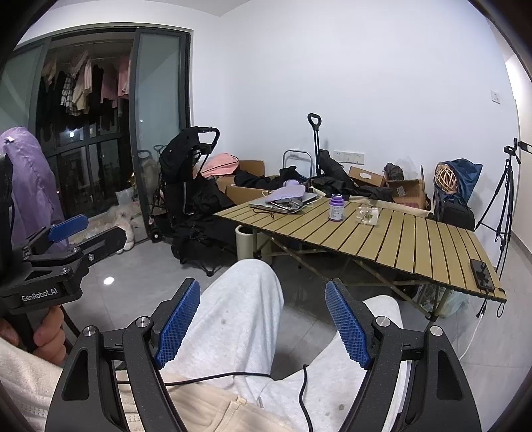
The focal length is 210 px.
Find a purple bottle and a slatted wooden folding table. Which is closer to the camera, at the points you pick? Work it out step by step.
Purple bottle: at (336, 208), depth ≈ 73.6 cm
Slatted wooden folding table: at (416, 239), depth ≈ 56.6 cm
Compare the depths: 56.6 < 73.6
Closer: slatted wooden folding table
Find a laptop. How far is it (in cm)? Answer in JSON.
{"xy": [283, 203], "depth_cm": 84.8}
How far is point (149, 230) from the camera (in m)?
1.741
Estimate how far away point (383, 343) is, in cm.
6.1
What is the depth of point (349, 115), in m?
1.286
